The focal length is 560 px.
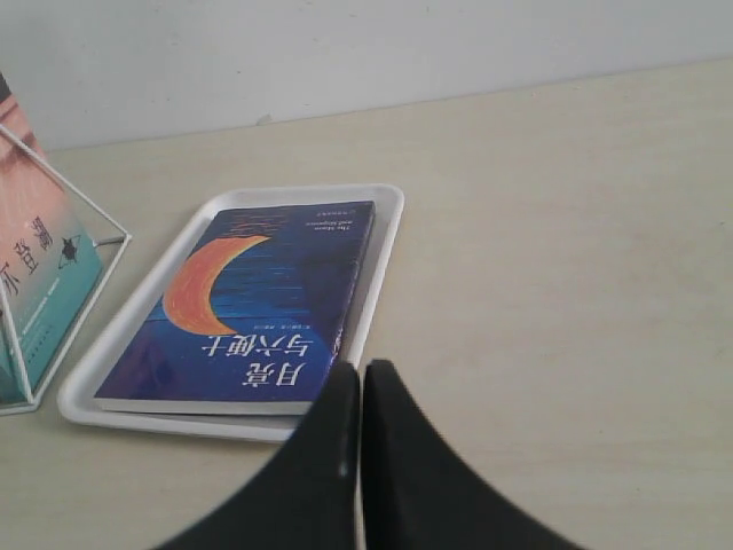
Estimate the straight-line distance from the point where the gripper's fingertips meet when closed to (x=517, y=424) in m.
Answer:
0.206

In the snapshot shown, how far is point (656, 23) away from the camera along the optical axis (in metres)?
0.581

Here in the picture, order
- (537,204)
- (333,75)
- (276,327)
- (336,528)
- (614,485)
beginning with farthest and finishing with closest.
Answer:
(333,75)
(537,204)
(276,327)
(614,485)
(336,528)

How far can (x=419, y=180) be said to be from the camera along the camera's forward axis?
1.705 ft

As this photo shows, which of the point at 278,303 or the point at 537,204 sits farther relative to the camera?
the point at 537,204

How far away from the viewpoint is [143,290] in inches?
17.51

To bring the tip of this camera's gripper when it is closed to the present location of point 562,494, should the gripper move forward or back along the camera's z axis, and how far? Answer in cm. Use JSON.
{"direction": "forward", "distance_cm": 14.7}

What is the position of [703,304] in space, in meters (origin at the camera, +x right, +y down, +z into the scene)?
(0.205, 0.032, 0.345)

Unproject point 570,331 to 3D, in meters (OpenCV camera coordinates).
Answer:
(0.125, 0.049, 0.345)

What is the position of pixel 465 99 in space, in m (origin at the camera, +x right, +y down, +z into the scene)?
(0.115, -0.175, 0.650)

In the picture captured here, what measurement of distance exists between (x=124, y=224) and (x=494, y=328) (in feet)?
1.254

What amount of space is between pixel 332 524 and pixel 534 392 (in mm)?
274

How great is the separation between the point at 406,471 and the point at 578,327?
0.979 ft

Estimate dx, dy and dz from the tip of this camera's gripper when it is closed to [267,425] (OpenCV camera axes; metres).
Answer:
(-0.055, 0.067, 0.202)

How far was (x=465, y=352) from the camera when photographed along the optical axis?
1.136 feet

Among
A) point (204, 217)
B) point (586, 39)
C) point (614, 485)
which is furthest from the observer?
point (586, 39)

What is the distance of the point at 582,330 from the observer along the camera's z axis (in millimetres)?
344

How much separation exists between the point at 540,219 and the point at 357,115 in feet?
1.000

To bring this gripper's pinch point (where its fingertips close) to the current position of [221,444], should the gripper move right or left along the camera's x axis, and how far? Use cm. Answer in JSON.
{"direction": "left", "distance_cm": 8.1}

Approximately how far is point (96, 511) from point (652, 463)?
0.285 metres

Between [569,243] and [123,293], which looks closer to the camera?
[569,243]

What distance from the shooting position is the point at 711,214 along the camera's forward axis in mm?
409

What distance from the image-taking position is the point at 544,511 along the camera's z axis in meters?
0.262

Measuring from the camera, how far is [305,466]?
77 mm

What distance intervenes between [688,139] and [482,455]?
14.18 inches

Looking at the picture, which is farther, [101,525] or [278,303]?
[278,303]

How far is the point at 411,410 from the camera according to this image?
0.095 m
